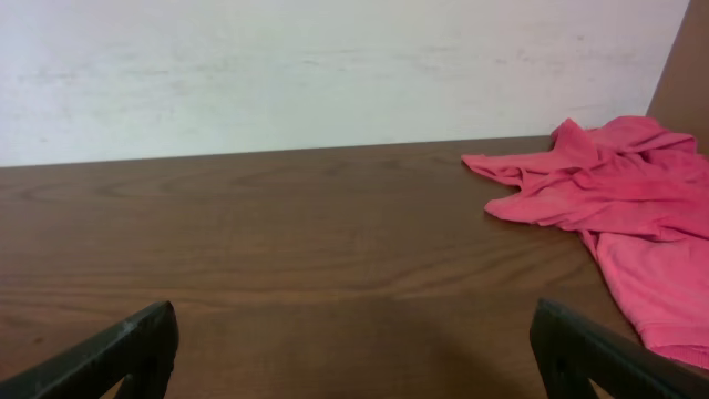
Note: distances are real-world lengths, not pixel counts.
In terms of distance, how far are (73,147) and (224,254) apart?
399 millimetres

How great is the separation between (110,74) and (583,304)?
0.655m

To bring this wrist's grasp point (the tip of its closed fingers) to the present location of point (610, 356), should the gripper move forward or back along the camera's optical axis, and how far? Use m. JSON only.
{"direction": "back", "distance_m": 0.028}

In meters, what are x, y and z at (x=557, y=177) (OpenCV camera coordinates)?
(0.272, -0.026, 0.470)

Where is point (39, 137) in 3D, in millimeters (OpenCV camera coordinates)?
(-500, -96, 570)

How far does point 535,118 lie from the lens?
0.585m

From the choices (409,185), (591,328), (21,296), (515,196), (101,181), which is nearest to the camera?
(591,328)

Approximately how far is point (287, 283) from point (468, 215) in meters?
0.226

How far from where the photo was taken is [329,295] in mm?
329

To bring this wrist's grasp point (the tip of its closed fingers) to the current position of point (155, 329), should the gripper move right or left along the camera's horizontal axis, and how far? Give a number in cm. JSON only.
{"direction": "left", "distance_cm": 4.7}

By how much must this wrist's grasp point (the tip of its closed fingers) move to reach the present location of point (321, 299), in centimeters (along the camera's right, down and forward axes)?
(-2.6, 5.7, 22.9)

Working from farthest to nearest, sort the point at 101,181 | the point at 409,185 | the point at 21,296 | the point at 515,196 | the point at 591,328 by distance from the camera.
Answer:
the point at 101,181 → the point at 409,185 → the point at 515,196 → the point at 21,296 → the point at 591,328

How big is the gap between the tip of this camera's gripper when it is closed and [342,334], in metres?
0.211

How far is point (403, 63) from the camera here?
0.533 metres

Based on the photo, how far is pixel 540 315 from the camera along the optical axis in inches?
3.65

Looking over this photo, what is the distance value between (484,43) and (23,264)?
25.00 inches

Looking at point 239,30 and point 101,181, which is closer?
point 239,30

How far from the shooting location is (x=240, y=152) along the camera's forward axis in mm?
597

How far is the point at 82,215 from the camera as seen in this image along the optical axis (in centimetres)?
45.7

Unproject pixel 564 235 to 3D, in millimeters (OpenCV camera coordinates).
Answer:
(233, 41, 390)

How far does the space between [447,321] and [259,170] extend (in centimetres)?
36.2

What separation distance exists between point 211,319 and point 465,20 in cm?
49.6

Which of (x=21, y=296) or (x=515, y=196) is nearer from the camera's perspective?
(x=21, y=296)

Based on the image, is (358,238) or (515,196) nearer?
(358,238)

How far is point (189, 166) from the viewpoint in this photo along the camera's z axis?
0.566 meters

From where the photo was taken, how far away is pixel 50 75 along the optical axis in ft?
1.715

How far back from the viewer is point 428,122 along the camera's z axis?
58.3 centimetres
